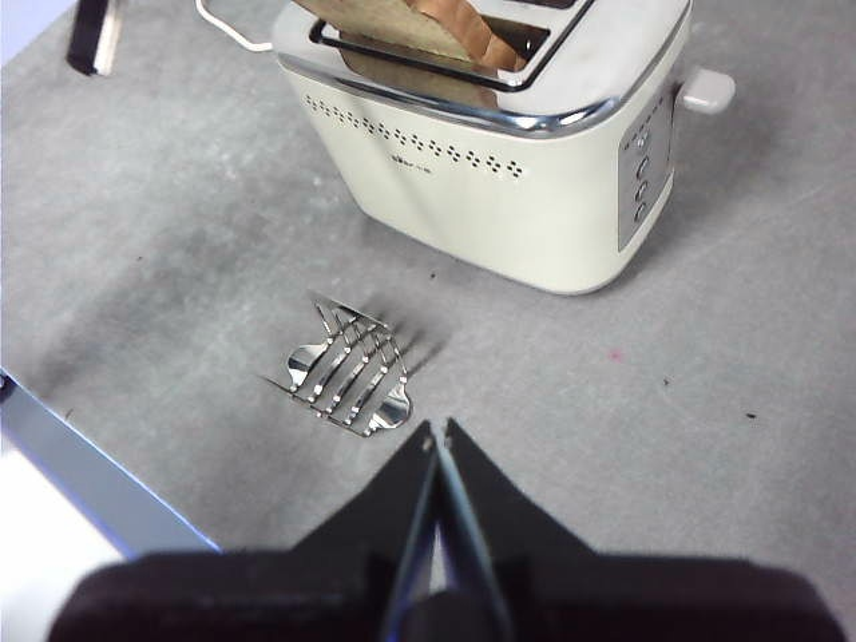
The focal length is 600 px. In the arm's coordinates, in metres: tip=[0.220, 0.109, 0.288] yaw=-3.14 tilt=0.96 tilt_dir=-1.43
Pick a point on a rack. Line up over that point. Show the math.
Rack: at (352, 369)
Where the gripper would land: (527, 628)
Offset right in the picture: about -0.123 m
Offset up in the picture: about 0.180 m
Picture right, in the arm's axes = (cos(yaw), sin(yaw)) = (cos(-3.14), sin(-3.14)) = (-1.000, -0.002)
Picture up, in the arm's axes = (-sin(yaw), cos(yaw)) = (0.002, -1.000)
Move = offset right * picture right + offset up * picture up = -0.123 * (-1.000, -0.002) + 0.180 * (0.002, -1.000) = (0.123, -0.180) m
Goal = tip + move = (0.220, 0.109) + (0.123, -0.180) = (0.343, -0.071) m
Length of the move = sqrt(0.123^2 + (-0.180)^2) = 0.218 m
Lined up already (within 0.02 m)? 0.218 >= 0.02, so no
